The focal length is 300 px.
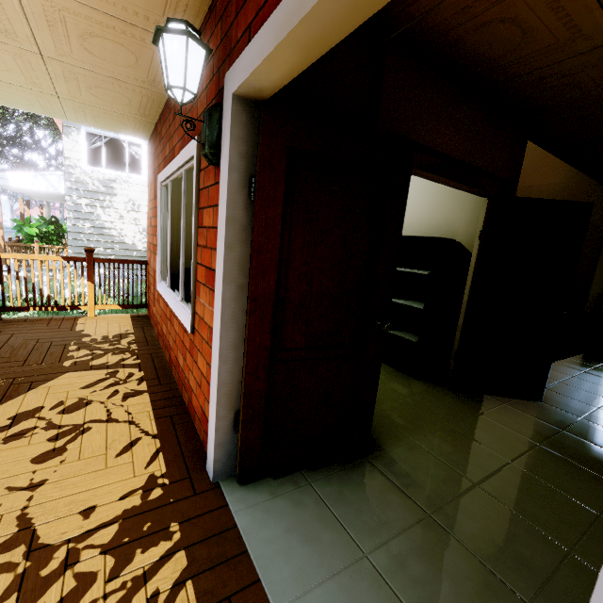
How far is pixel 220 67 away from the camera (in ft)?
5.53

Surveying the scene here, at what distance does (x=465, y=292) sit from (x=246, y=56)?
3037mm

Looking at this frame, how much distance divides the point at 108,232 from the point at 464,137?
1251 centimetres

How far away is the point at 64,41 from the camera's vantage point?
2332mm

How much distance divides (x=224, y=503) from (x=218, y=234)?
58.7 inches

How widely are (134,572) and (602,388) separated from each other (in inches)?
210

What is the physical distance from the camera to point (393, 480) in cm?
198

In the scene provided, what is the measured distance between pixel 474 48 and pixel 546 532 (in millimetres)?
2965

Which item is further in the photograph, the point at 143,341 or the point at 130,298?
the point at 130,298

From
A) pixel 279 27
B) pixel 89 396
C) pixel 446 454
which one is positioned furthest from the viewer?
pixel 89 396

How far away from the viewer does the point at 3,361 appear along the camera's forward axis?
10.0ft

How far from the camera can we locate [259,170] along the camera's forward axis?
1.50 m

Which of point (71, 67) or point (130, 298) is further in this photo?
point (130, 298)

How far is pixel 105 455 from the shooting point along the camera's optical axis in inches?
76.4

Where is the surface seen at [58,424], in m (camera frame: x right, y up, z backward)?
(-1.76, -0.89, -2.19)

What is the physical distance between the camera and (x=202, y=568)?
4.40 ft

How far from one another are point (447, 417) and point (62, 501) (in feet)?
9.51

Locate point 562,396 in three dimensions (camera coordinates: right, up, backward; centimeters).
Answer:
(310, -112, -357)

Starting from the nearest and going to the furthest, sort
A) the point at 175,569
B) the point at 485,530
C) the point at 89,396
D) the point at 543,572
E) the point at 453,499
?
the point at 175,569 < the point at 543,572 < the point at 485,530 < the point at 453,499 < the point at 89,396

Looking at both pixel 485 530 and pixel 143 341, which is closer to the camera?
pixel 485 530

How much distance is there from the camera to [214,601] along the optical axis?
1224 mm

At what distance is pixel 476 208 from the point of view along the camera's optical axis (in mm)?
3342

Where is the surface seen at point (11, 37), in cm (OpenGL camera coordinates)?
(-225, 205, -234)
